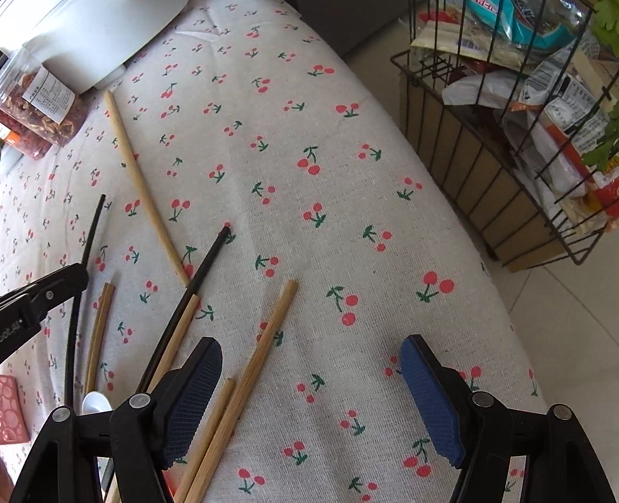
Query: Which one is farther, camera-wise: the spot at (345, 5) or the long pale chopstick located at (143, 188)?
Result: the spot at (345, 5)
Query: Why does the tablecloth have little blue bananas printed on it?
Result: They're red cherries, not blue bananas.
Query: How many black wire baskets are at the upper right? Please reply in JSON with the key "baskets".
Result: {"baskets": 1}
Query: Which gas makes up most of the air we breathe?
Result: Nitrogen
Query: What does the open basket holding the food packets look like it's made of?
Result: It looks like it's made of dark metal wire.
